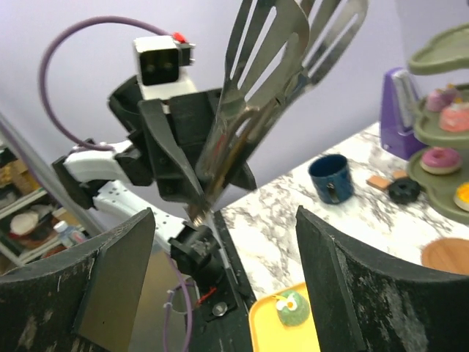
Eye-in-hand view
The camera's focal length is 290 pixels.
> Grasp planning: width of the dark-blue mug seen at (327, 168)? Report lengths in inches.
3.1 inches
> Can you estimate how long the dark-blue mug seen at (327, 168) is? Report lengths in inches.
4.5 inches
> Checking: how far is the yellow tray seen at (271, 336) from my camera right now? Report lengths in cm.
47.4 centimeters
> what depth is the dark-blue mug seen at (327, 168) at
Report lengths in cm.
68.9 centimeters
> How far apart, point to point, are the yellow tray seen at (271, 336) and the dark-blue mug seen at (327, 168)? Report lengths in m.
0.393 meters
